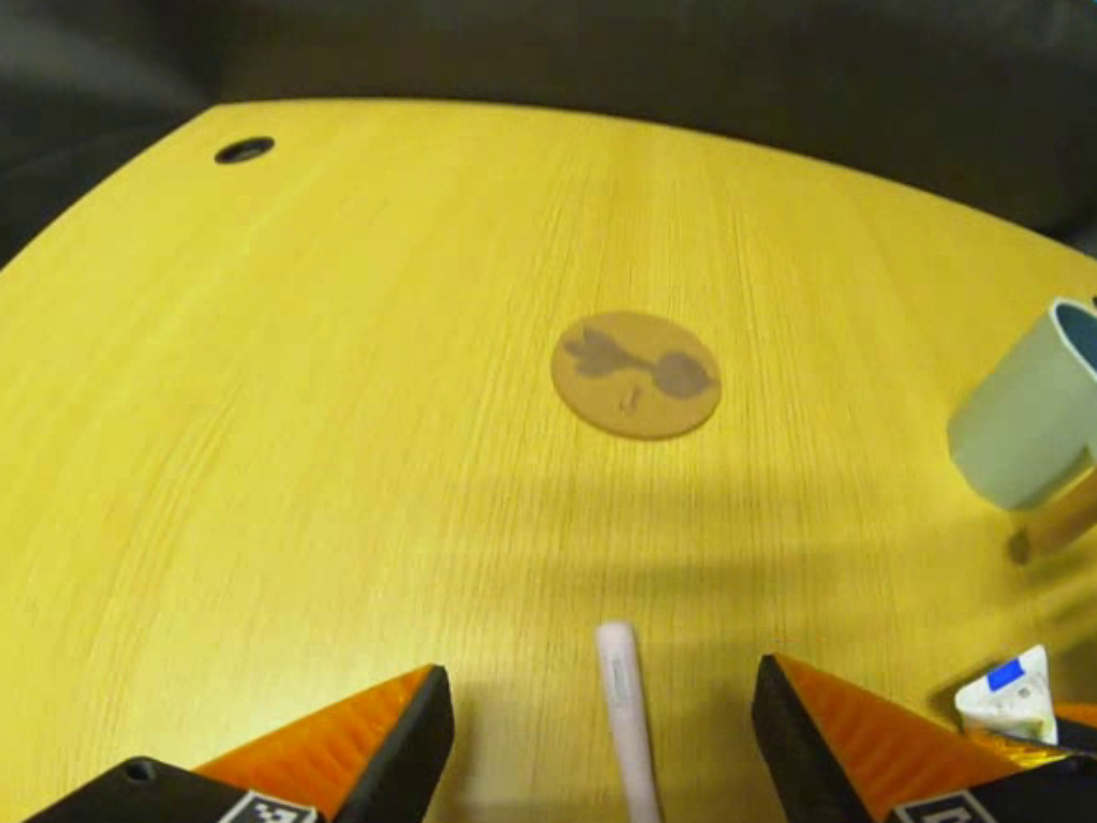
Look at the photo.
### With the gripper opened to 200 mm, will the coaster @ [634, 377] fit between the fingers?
yep

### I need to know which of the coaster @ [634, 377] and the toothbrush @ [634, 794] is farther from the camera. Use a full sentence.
Between the coaster @ [634, 377] and the toothbrush @ [634, 794], the object deeper in the scene is the coaster.

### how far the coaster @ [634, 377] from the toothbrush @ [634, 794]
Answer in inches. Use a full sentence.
A straight line from the coaster @ [634, 377] to the toothbrush @ [634, 794] would be 8.2 in long.

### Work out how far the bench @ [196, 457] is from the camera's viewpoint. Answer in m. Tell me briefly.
From the lens, the bench @ [196, 457] is about 0.218 m away.

